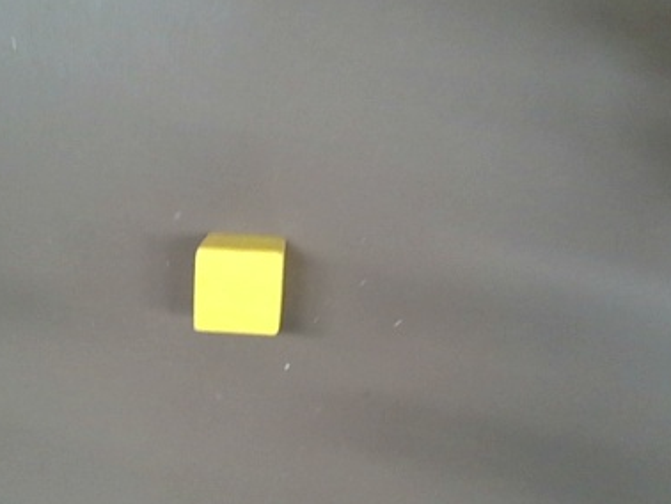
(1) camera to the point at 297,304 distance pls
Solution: Looks like 44.0 cm.
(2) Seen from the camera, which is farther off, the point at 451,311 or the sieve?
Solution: I don't see any sieve in this image.
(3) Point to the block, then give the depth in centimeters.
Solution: 236,284, 38.4 cm
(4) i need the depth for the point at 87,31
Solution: I'd say 40.3 cm.
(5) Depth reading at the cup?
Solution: I don't see any cup in this image.
